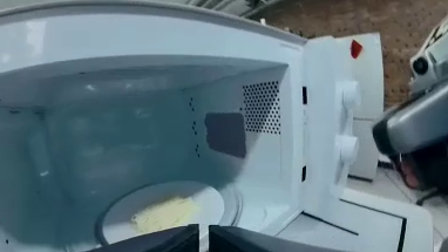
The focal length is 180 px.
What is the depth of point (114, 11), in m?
0.08
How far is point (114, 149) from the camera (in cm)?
32.9
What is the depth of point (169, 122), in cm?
38.2
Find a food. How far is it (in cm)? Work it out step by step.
Position in the image: (172, 212)
Edges: (134, 227), (196, 204)
Apparent size = √((196 − 134)² + (227 − 204)²) = 66 px
True size ≈ 8.0 cm
Depth = focal length × true size ÷ apparent size = 180 × 8.0 ÷ 66 = 21.8 cm
